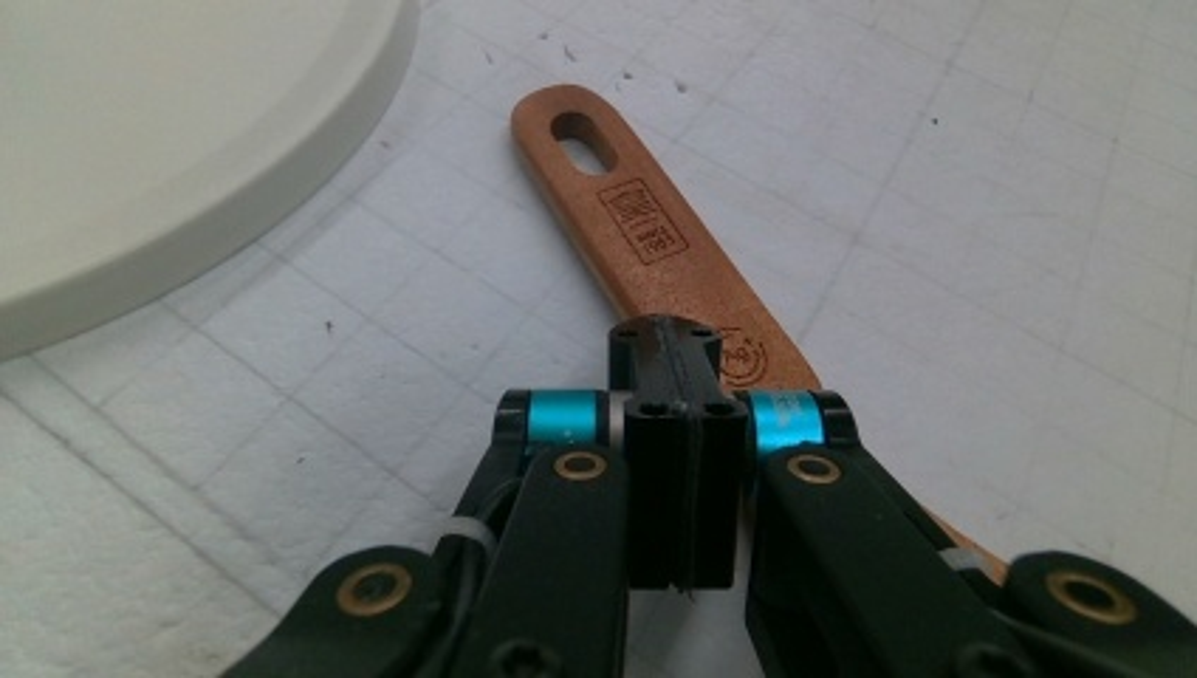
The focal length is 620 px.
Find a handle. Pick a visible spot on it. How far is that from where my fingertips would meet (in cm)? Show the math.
Where the fingertips would meet: pixel (651, 379), depth: about 11.4 cm
Handle: pixel (659, 261), depth: about 11.3 cm
Ahead = object depth - fingertip depth = 11.3 - 11.4 = -0.1 cm
Right of the fingertips: about 0.1 cm
Down from the fingertips: about -2.2 cm
Distance = sqrt(ahead^2 + right^2 + down^2) = sqrt((-0.1)^2 + 0.1^2 + (-2.2)^2) = 2.2 cm
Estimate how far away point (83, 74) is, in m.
0.12
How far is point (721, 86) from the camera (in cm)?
15.9
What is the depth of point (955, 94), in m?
0.17
